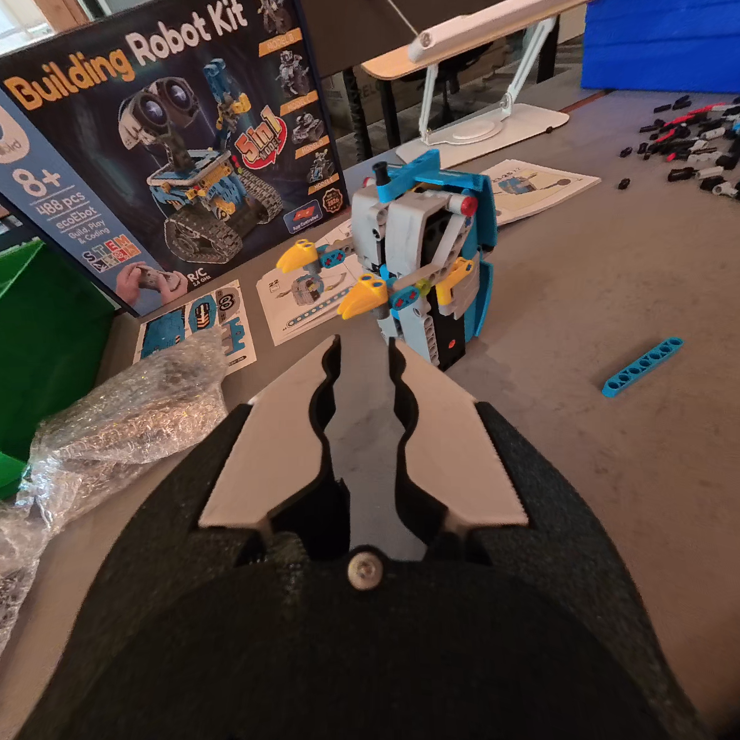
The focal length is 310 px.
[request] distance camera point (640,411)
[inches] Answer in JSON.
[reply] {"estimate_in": 6.6}
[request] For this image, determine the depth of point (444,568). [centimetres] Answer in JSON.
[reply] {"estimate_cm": 5.2}
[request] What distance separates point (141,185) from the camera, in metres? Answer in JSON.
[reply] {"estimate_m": 0.314}
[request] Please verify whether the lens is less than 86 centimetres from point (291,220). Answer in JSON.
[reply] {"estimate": true}
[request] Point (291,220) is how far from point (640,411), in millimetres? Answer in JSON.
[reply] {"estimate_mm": 417}
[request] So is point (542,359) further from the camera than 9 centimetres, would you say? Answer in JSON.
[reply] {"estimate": true}
